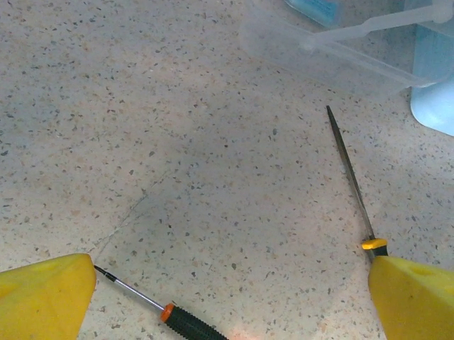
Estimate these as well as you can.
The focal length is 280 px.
In the wrist camera view, aligning the jaws with the screwdriver at (180,320) takes a move of 3 cm left and 8 cm down.
The along-axis distance from the fingertips to the screwdriver at (180,320) works out to 4 cm.
